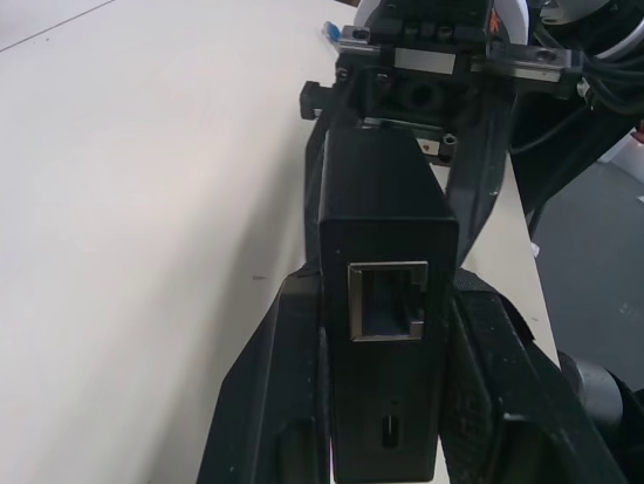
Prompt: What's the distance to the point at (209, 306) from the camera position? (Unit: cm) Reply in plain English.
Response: The distance between the lens and the point at (209, 306) is 21.2 centimetres.

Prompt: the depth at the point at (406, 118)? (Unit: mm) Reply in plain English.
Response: The estimated depth of the point at (406, 118) from the camera is 152 millimetres.

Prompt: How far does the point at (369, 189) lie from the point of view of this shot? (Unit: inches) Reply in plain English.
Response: Relative to the camera, the point at (369, 189) sits at a depth of 3.0 inches.

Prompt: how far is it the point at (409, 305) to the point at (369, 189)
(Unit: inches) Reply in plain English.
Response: The point at (369, 189) lies at a distance from the point at (409, 305) of about 0.8 inches.

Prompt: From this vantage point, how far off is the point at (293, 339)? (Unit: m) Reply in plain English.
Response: From the viewpoint of this photo, the point at (293, 339) is 0.071 metres away.

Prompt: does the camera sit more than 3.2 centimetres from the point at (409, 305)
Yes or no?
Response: Yes

